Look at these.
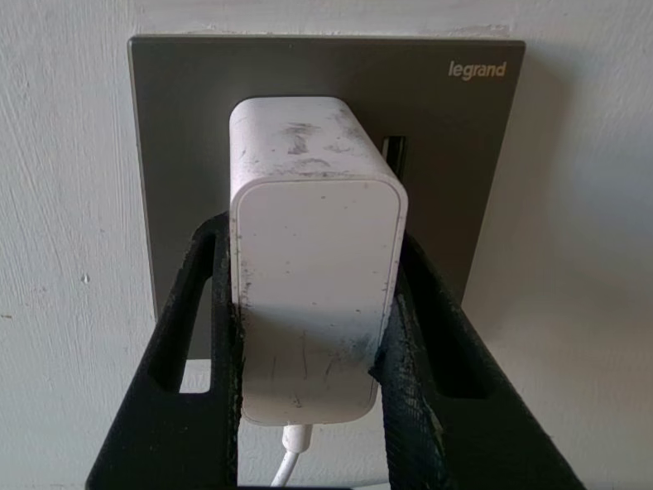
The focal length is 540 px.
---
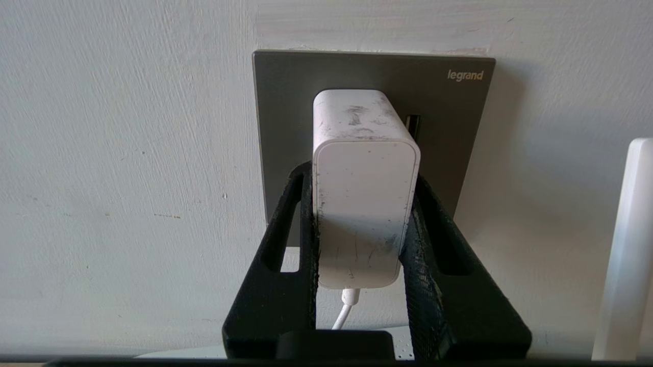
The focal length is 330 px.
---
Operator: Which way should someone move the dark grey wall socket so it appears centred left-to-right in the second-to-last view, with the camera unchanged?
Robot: Right
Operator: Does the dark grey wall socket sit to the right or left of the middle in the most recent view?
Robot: Right
